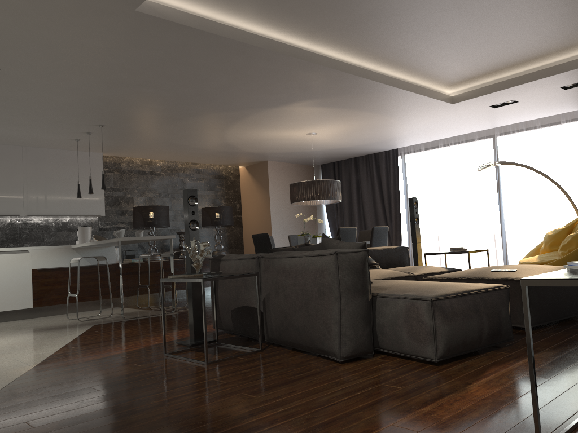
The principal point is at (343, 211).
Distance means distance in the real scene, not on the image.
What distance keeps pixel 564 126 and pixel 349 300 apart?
6.36 m

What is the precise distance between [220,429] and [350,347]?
3.71ft

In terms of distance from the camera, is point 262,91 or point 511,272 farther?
point 262,91

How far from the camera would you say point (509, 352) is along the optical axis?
9.87 ft

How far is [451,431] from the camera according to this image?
183 centimetres

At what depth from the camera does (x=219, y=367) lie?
10.2ft

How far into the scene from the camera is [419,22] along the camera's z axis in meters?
4.52

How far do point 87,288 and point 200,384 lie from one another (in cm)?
560

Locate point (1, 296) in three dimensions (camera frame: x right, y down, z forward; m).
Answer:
(-4.59, 1.14, 6.66)

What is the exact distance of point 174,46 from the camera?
423cm

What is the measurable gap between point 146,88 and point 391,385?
4179 mm

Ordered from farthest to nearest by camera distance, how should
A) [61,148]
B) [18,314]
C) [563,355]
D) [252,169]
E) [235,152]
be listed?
[252,169]
[235,152]
[61,148]
[18,314]
[563,355]

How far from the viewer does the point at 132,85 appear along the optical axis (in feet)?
16.8

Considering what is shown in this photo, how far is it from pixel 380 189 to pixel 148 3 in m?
6.85

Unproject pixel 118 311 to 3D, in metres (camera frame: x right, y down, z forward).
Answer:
(-3.22, 1.43, 7.09)

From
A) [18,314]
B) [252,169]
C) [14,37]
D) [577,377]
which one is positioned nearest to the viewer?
[577,377]

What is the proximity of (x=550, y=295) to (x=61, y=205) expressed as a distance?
7084 millimetres

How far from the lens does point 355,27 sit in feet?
14.9

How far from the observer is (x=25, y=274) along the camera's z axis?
6.88m

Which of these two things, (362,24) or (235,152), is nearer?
(362,24)

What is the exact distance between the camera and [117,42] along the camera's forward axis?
406 centimetres

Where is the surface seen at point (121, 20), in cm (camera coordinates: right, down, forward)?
(-166, -143, 371)
